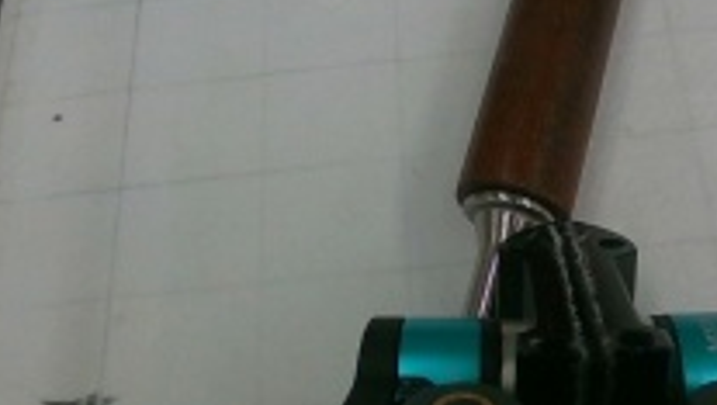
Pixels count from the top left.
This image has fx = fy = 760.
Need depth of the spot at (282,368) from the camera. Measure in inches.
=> 4.5 inches.
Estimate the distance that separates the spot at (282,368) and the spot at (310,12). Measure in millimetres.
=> 66 millimetres.
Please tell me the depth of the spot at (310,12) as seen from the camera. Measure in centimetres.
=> 14.3 centimetres.
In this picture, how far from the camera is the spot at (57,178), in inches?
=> 5.4 inches.
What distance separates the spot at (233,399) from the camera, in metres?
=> 0.114 metres.
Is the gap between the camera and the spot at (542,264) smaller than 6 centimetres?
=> No.
